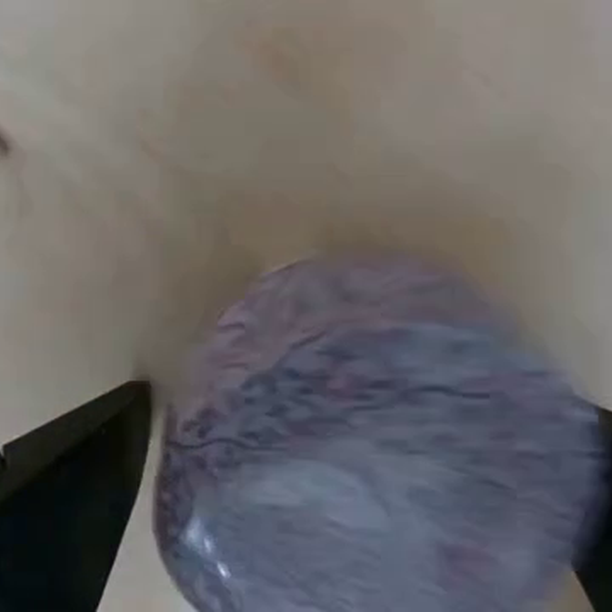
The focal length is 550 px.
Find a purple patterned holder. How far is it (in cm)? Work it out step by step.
Location: (383, 447)
Opposite edges: (165, 435), (600, 435)
Size in the image = 600 - 165 = 435 px
True size: about 6.4 cm
Depth = focal length * true size / size in the image = 550 * 6.4 / 435 = 8.1 cm
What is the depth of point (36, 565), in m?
0.067
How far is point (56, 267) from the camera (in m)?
0.097
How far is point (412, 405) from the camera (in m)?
0.074
